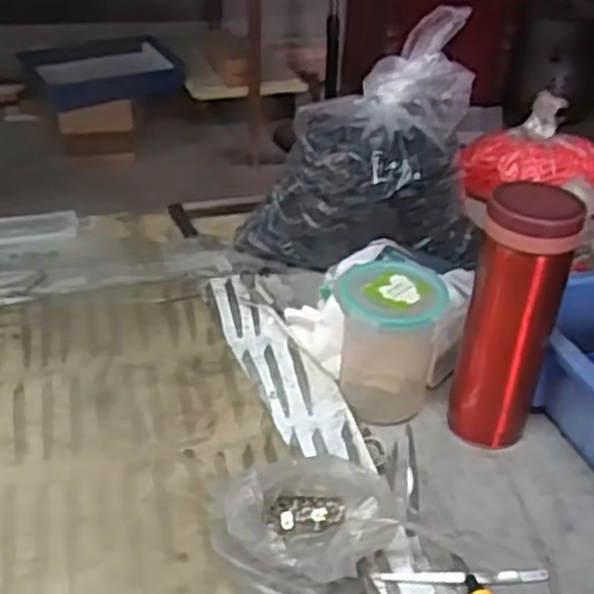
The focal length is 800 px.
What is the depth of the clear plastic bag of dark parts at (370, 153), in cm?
72.7
